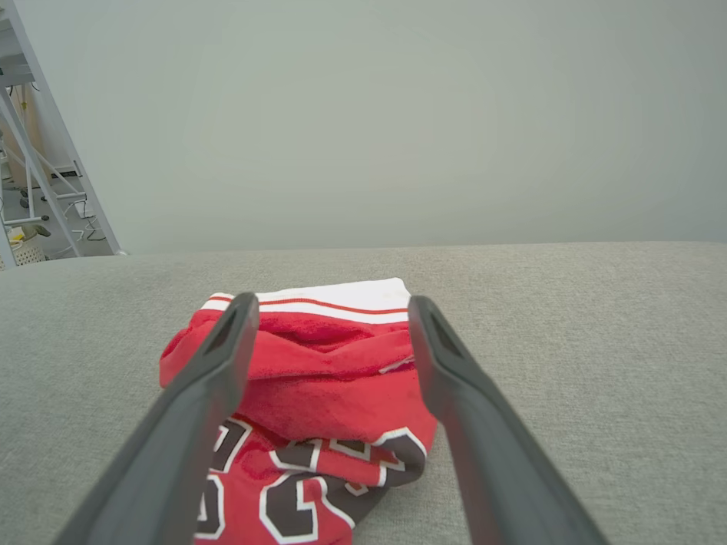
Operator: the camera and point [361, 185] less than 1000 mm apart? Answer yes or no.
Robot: yes
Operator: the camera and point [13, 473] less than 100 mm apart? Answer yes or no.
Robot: no
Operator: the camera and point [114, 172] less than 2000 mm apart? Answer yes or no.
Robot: yes
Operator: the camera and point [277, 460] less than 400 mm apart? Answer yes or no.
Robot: yes
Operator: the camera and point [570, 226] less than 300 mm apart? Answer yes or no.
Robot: no
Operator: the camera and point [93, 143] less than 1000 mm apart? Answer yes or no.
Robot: yes
